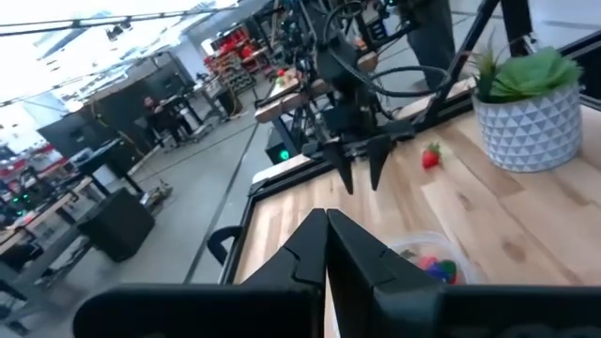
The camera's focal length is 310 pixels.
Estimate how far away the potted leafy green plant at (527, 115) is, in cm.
47.8
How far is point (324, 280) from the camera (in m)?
0.060
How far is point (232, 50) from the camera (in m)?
5.412
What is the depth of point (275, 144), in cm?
291.0
